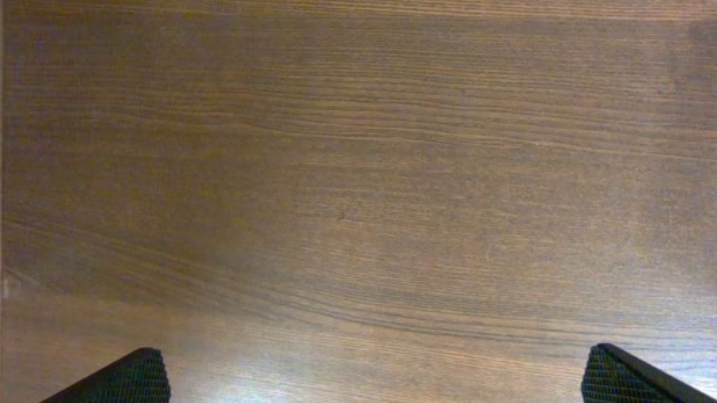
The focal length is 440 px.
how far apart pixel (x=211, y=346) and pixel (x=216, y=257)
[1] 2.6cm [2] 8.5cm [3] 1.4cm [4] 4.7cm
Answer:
[2] 8.5cm
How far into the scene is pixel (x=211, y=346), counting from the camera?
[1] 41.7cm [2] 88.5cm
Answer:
[1] 41.7cm
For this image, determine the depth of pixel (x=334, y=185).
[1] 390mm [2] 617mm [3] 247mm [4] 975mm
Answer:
[1] 390mm
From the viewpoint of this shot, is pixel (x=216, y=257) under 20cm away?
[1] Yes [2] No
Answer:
[2] No
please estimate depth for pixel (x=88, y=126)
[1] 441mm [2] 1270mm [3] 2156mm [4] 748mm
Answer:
[1] 441mm
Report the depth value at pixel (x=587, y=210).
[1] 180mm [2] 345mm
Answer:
[2] 345mm
